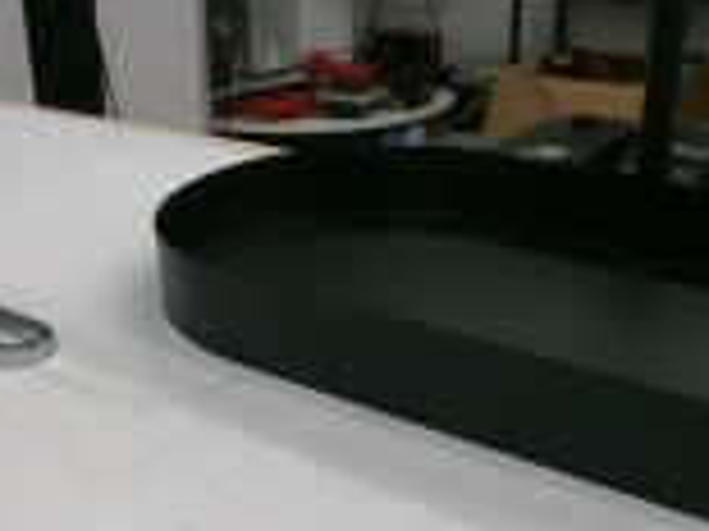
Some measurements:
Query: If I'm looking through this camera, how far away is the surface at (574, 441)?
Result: Estimated at 24.0 centimetres.
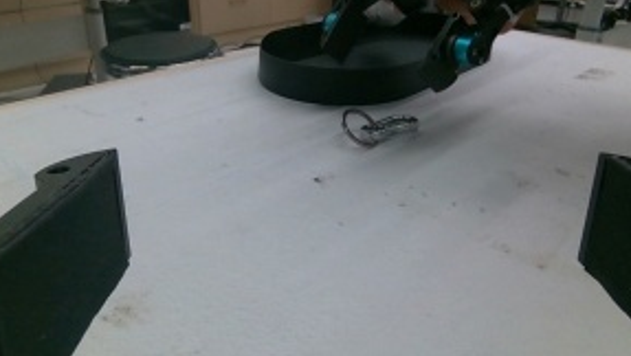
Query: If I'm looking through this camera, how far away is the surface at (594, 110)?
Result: Estimated at 38.2 centimetres.
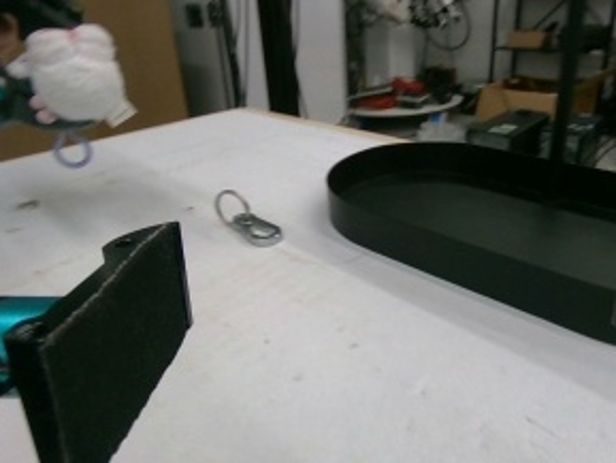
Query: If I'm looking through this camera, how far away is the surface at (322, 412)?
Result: Estimated at 19.5 centimetres.
